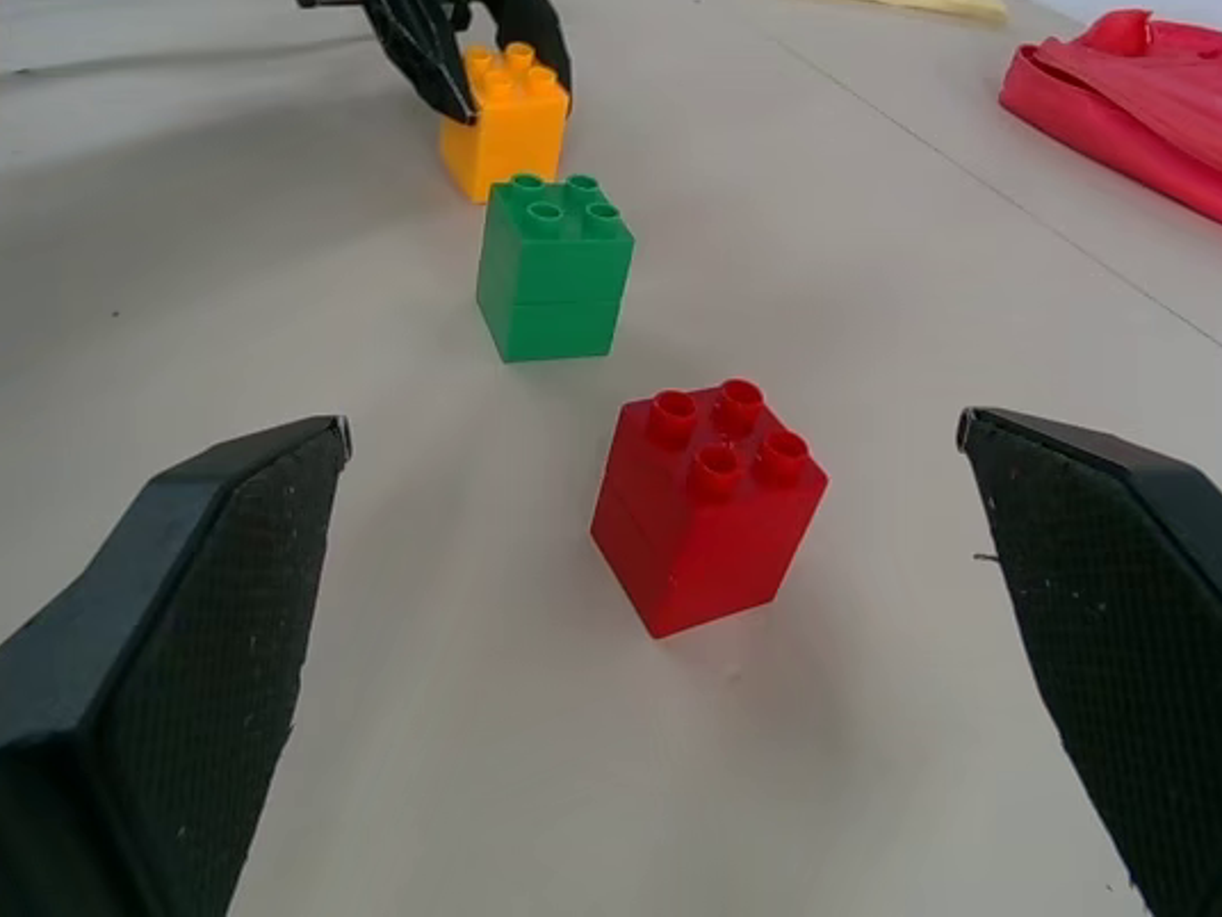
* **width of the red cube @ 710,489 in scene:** 5cm
